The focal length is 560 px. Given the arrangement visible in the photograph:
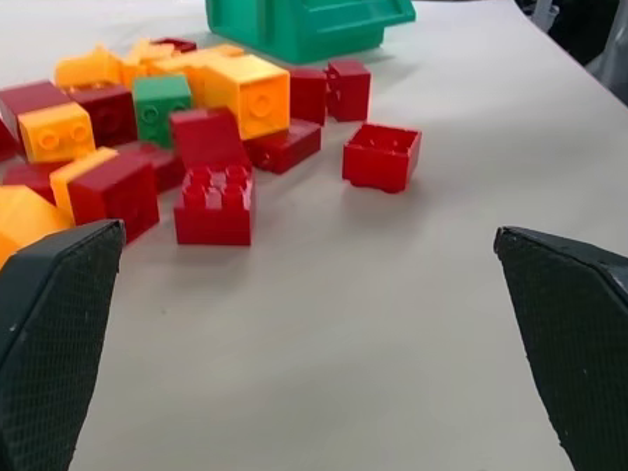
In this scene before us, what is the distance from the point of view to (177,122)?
0.899ft

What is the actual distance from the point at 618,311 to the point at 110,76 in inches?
13.97

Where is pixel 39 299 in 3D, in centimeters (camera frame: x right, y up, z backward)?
(-3.4, -0.8, -6.6)

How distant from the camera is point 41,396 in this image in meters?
0.066

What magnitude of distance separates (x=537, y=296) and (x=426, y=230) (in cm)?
18.0

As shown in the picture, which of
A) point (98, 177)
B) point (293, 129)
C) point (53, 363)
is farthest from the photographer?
point (293, 129)

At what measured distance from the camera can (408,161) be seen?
28.2cm

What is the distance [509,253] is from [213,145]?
0.663ft

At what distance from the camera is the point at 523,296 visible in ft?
0.323

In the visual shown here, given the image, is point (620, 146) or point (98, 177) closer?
point (98, 177)

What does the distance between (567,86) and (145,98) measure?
34.8cm

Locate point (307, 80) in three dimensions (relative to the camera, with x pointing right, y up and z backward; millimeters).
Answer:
(-4, 99, -348)

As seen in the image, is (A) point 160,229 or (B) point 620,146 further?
(B) point 620,146

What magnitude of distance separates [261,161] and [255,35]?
24.5 centimetres

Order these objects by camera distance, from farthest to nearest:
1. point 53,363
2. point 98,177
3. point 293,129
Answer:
point 293,129 → point 98,177 → point 53,363

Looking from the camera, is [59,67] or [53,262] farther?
[59,67]

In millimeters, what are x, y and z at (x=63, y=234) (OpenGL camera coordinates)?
(-41, 0, -88)

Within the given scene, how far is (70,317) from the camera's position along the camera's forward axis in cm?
7.4

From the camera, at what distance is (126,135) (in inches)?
13.18

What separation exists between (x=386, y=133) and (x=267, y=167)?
0.067 m

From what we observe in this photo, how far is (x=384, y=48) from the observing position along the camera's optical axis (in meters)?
0.546

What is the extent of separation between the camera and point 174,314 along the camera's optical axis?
21.3 cm

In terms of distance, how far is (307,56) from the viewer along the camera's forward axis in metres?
0.475
